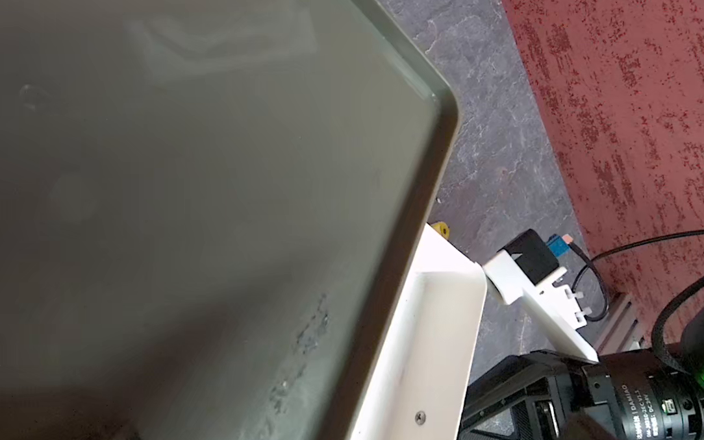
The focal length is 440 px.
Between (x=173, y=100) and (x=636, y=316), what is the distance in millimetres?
805

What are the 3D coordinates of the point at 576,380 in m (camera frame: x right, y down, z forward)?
(0.137, 0.091, 0.277)

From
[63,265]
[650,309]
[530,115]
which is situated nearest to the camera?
[63,265]

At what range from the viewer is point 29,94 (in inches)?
3.85

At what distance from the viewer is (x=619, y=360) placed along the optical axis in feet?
0.976

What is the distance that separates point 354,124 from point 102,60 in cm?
7.9

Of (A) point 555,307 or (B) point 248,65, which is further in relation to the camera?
(A) point 555,307

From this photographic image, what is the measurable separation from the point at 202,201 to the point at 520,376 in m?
0.244

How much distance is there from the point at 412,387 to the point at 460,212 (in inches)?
9.19

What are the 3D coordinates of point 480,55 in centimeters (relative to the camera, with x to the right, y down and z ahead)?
(17.1, -20.6, 57.4)

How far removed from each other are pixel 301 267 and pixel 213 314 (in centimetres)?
2.9

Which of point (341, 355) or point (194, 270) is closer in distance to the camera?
point (194, 270)

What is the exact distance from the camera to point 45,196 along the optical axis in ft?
0.320

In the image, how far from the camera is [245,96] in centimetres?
13.0

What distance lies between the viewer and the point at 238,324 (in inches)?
4.74

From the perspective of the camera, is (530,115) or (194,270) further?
(530,115)

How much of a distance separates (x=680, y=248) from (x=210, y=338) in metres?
0.730

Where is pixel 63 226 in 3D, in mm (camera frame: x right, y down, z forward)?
(-66, 1, 99)

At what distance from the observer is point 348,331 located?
0.141 metres

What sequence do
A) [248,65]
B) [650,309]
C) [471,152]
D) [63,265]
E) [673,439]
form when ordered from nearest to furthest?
[63,265], [248,65], [673,439], [471,152], [650,309]

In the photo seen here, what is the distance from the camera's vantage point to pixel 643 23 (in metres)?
0.571

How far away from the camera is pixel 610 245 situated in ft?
2.321

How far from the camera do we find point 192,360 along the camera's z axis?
0.368ft
